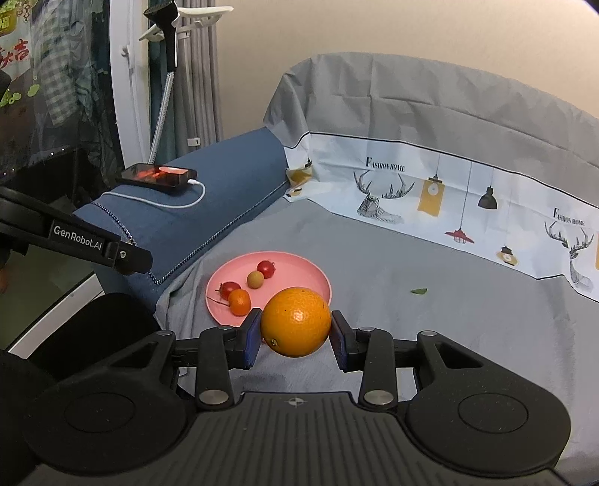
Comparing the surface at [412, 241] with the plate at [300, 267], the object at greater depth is the surface at [412, 241].
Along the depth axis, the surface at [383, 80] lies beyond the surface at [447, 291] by 192 millimetres.
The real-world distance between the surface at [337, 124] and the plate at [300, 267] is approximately 478 millimetres.
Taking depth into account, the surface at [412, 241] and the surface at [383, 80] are 460 millimetres apart.
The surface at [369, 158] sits 760 millimetres from the camera.
